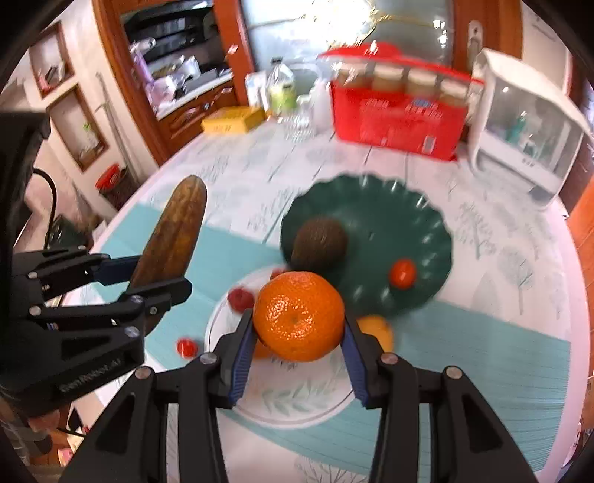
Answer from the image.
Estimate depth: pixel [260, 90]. 53.5 centimeters.
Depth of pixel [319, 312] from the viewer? 10.0 centimeters.
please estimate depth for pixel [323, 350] 10.0 centimeters.
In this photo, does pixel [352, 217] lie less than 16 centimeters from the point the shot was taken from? No.
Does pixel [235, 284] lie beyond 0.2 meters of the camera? Yes.
